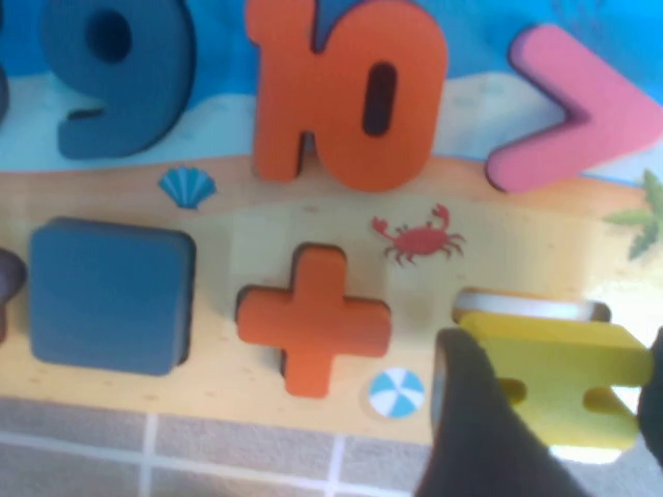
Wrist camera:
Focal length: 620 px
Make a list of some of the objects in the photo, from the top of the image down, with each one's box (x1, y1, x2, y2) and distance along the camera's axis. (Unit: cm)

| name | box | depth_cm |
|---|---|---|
| orange number ten piece | [246, 0, 448, 192] | 12.6 |
| blue number nine piece | [40, 0, 196, 159] | 12.6 |
| pink arrow-shaped piece | [487, 25, 663, 193] | 12.6 |
| wooden puzzle board | [0, 155, 663, 443] | 13.9 |
| blue square block | [29, 218, 196, 375] | 13.9 |
| orange plus-shaped piece | [237, 245, 392, 398] | 14.0 |

